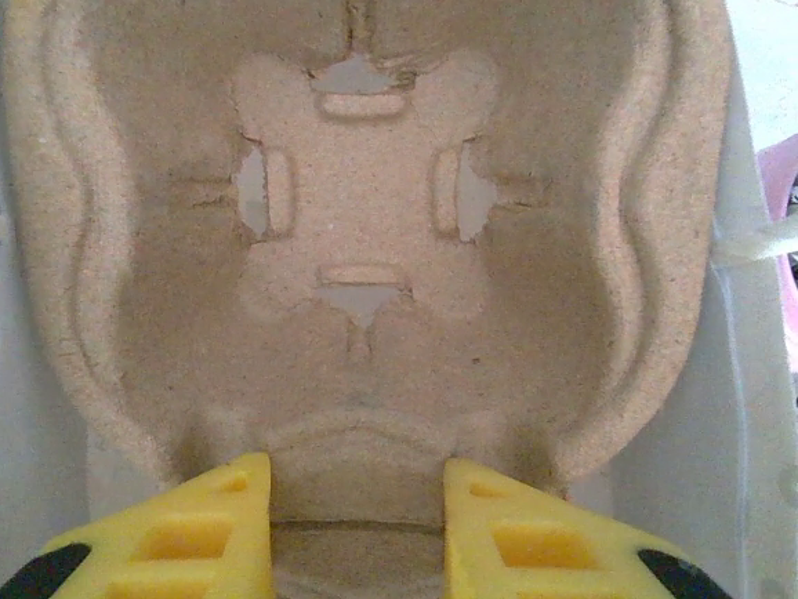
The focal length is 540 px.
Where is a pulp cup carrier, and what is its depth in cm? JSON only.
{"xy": [356, 238], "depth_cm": 12.2}
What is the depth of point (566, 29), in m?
0.089
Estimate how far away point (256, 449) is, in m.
0.091
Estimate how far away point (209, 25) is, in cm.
9.5
